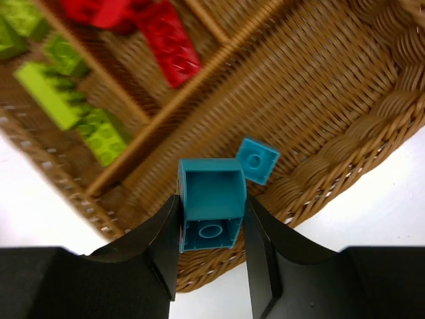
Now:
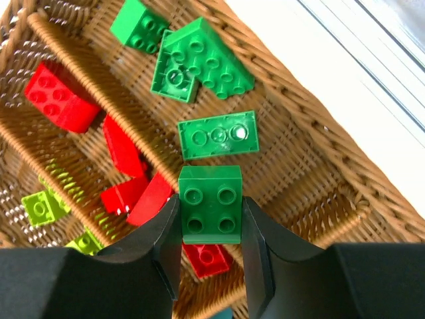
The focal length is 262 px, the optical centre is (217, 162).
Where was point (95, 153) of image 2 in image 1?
out of view
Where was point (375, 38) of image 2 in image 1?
out of view
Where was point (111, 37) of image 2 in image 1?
out of view
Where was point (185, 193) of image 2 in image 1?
moved
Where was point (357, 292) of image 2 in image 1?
on the gripper
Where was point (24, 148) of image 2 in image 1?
out of view
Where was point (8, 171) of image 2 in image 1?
out of view
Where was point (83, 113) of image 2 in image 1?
out of view
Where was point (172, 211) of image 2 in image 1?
on the gripper
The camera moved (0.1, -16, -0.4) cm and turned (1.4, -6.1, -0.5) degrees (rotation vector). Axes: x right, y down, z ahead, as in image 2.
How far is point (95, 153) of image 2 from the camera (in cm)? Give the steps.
Same point in image 1: out of view, so can't triangulate
Depth by eye ≈ 26.1 cm
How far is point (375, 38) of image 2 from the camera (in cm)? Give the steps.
Same point in image 1: out of view, so can't triangulate
Depth by eye ≈ 20.5 cm
